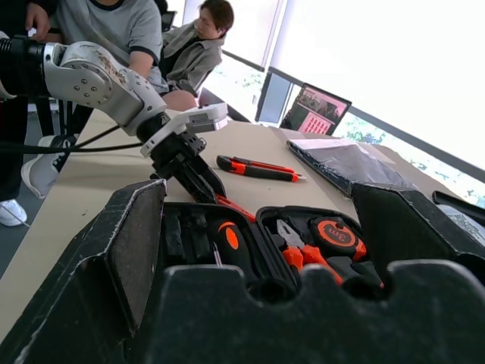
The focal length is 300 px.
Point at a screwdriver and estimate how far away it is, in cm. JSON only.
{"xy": [233, 248], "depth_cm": 28.8}
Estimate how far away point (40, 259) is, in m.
0.254
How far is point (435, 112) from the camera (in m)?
0.821
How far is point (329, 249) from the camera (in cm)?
32.6
